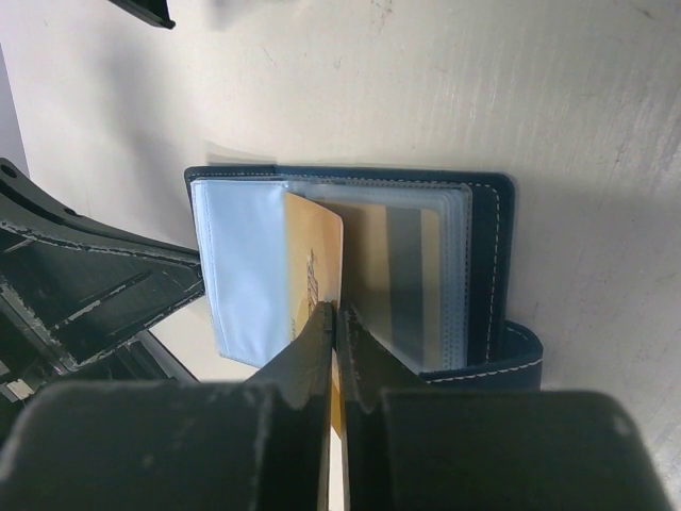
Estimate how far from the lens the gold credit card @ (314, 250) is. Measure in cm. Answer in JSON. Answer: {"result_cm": 16.1}
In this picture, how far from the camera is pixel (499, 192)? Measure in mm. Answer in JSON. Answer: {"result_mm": 114}
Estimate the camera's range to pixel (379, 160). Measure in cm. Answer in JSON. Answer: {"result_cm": 14.5}
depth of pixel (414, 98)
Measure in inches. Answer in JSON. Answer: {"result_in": 5.1}
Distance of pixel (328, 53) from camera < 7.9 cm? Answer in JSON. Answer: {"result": false}
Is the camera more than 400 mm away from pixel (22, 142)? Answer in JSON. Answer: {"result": true}
